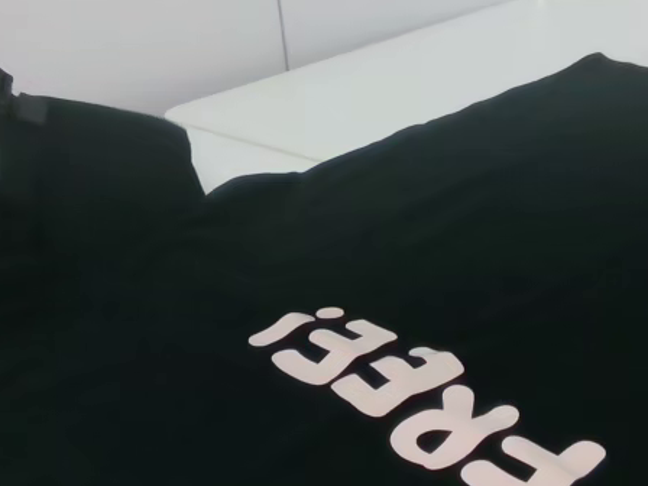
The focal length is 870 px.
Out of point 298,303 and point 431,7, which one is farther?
point 431,7

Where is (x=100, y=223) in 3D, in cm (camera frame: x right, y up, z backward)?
(-13.5, 1.2, -52.9)

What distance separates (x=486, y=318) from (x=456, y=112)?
1.110 feet

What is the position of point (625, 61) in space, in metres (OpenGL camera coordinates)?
(0.276, 0.166, -0.811)

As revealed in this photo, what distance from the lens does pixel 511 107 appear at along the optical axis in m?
0.708

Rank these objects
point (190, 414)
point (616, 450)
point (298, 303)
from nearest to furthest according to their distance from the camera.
point (616, 450)
point (190, 414)
point (298, 303)

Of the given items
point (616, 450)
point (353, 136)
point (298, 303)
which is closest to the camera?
point (616, 450)

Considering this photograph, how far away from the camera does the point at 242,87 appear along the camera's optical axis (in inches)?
35.45

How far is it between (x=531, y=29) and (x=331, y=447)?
754 millimetres

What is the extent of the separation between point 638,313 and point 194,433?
20.5cm

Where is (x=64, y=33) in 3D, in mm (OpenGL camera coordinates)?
(-243, 196, -823)

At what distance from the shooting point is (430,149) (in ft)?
2.098

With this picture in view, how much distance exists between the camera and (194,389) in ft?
1.256

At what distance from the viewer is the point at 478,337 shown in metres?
0.396

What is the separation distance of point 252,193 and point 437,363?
0.803 ft

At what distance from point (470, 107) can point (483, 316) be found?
1.134 feet

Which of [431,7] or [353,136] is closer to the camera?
[353,136]

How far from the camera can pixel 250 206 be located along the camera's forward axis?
570 mm

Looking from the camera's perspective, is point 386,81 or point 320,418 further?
point 386,81

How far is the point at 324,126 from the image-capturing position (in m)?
0.738

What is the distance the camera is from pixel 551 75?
2.563 feet

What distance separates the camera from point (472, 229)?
50.6 centimetres

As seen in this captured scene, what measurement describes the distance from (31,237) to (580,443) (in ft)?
1.105
